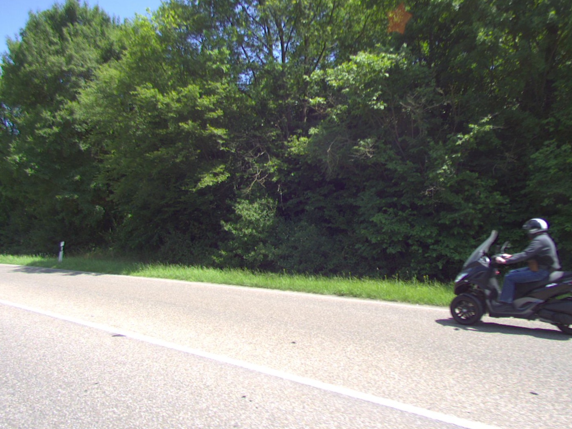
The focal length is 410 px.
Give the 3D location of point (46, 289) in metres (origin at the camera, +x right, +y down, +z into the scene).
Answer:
(-6.58, 1.99, 11.29)

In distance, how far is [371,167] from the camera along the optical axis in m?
14.6

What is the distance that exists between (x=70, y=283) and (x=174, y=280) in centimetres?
312

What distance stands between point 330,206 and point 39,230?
24931mm

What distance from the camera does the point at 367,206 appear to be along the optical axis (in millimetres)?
13482

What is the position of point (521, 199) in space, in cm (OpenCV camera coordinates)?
(710, -43, 1205)

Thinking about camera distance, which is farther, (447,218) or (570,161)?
(447,218)

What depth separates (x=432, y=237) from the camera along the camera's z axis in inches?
470

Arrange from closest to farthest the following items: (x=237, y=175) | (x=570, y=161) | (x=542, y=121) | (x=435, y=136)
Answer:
(x=570, y=161)
(x=542, y=121)
(x=435, y=136)
(x=237, y=175)

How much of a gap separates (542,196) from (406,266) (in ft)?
13.8

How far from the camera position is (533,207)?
1159cm

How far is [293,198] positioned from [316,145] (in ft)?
8.15

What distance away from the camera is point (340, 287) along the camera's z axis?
1017 cm

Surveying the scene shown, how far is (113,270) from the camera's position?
15820mm

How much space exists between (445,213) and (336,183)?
19.8ft

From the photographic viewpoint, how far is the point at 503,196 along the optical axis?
41.4 ft

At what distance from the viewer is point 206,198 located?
17.7m

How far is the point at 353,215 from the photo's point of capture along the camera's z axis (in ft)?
49.2

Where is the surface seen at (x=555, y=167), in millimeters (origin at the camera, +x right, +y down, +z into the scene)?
(7477, -1255, 11075)

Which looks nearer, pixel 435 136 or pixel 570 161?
pixel 570 161

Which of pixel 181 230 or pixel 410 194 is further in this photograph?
pixel 181 230

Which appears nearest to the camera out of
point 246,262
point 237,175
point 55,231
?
point 246,262

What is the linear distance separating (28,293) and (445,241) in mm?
11321
